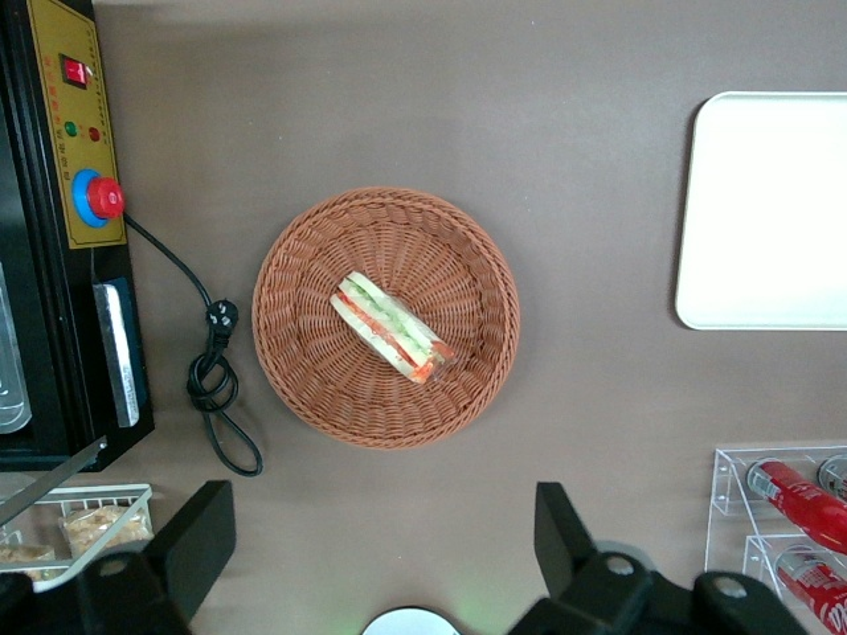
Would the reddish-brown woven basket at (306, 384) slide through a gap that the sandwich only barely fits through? no
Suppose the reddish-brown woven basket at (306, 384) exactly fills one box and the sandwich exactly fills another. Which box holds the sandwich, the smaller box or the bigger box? the smaller box
